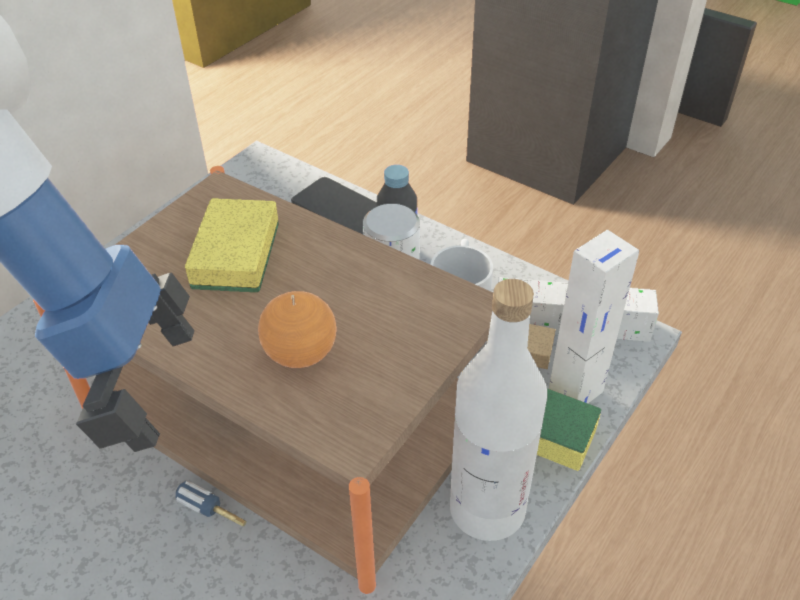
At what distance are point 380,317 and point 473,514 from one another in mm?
205

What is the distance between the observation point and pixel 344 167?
2258mm

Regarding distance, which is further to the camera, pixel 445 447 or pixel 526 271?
pixel 526 271

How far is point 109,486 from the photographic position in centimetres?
86.2

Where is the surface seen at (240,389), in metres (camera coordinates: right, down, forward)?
(-0.139, 0.078, 0.733)

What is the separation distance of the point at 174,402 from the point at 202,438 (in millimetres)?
61

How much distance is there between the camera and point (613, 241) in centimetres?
79.9

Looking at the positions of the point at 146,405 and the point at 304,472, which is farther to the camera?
the point at 146,405

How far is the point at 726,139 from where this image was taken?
233.2 cm

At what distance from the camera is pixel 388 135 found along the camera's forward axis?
7.749 feet

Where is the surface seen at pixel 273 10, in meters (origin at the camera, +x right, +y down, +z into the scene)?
(-0.418, -0.956, 2.777)

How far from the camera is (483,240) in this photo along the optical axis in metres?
2.043

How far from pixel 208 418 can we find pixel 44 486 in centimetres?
17.6

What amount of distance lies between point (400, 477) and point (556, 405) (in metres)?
0.181

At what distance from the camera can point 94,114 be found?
120.7 centimetres

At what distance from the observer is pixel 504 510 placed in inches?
30.61

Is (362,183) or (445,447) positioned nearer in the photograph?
(445,447)
